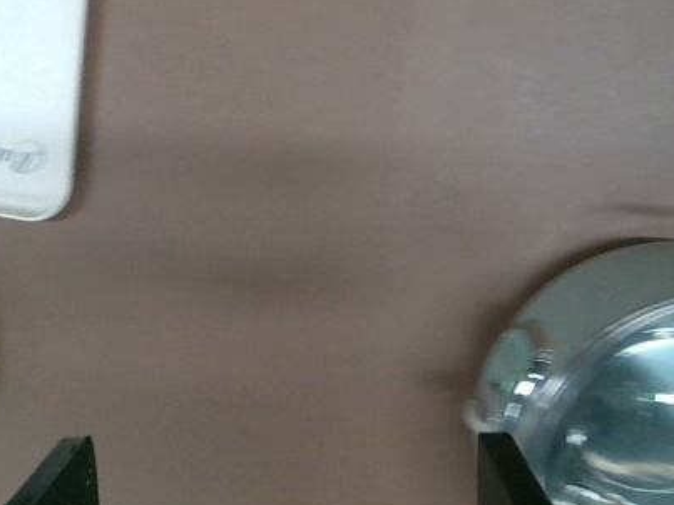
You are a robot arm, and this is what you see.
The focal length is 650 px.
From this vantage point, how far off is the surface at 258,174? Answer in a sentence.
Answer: From the viewpoint of this photo, the surface at 258,174 is 19.2 in away.
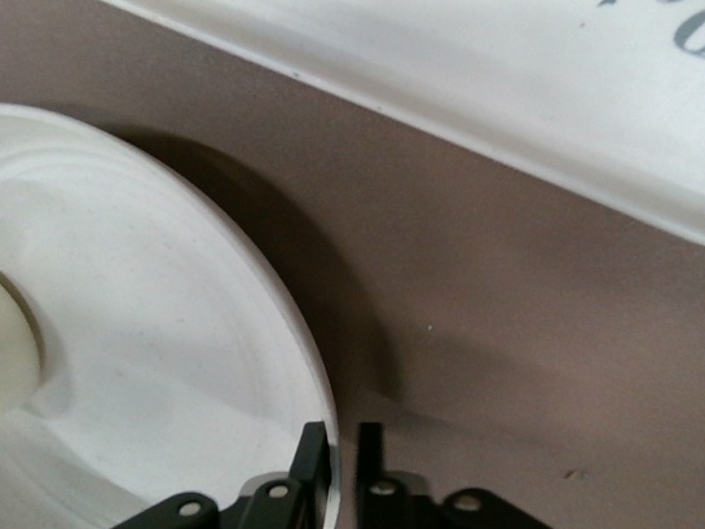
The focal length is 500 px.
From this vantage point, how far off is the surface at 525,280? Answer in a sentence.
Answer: From the viewpoint of this photo, the surface at 525,280 is 5.4 in away.
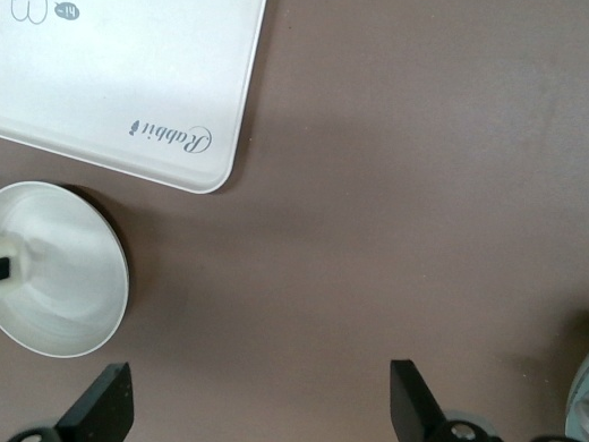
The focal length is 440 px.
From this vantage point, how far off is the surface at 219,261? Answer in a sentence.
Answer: From the viewpoint of this photo, the surface at 219,261 is 17.7 in away.
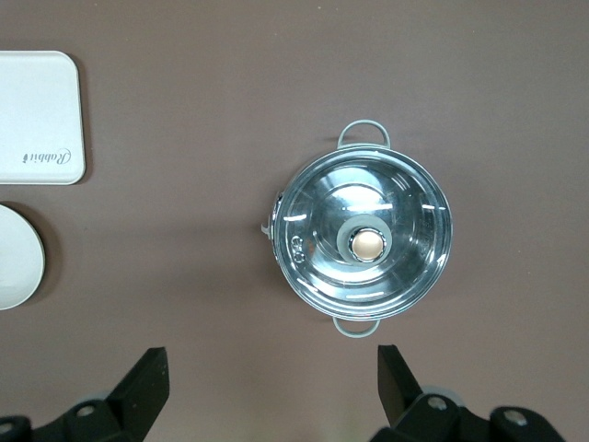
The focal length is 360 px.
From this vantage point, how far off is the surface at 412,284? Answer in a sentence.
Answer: From the viewpoint of this photo, the surface at 412,284 is 20.2 in away.
